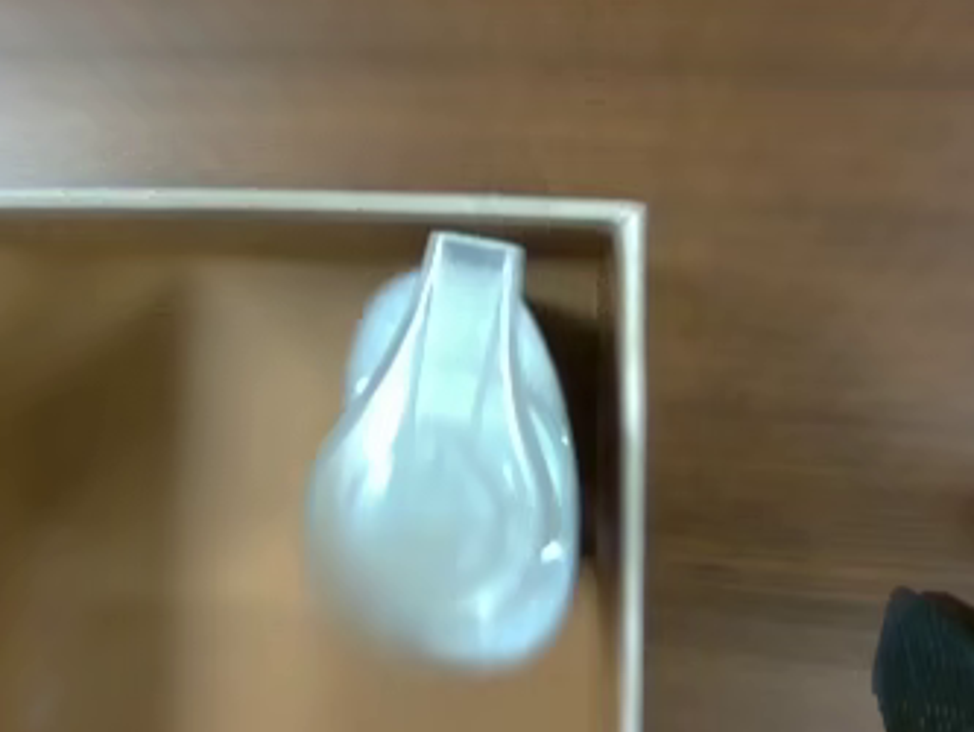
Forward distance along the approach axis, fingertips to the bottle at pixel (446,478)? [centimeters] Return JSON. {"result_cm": 3.6}
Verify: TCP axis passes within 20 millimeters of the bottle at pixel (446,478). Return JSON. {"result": true}
